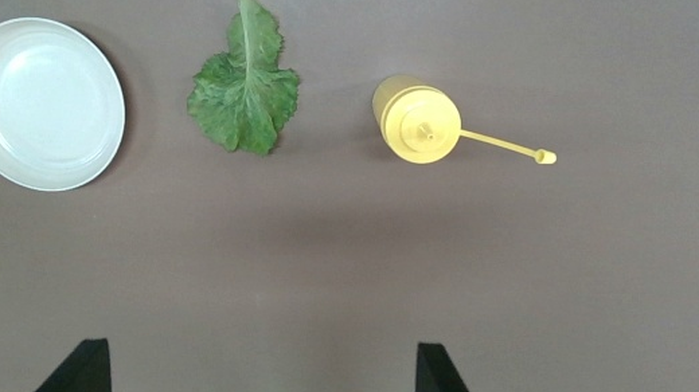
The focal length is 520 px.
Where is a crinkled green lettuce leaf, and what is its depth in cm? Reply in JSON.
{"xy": [241, 102], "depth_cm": 57.8}
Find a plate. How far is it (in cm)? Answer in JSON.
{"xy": [38, 89], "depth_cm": 60.7}
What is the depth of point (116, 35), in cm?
58.9
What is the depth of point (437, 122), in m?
0.418
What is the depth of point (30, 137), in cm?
62.1
